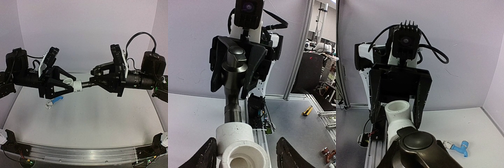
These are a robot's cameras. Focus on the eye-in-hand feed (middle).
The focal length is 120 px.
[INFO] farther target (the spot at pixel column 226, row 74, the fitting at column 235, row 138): spot at pixel column 226, row 74
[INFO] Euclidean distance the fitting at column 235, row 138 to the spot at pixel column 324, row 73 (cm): 307.9
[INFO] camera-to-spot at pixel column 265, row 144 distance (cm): 51.4
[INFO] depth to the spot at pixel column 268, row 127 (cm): 60.6
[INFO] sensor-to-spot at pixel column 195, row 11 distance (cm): 52.0
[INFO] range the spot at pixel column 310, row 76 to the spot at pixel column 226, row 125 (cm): 151.8
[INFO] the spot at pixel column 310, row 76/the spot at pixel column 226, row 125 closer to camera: spot at pixel column 226, row 125
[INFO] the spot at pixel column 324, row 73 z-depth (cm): 257.1
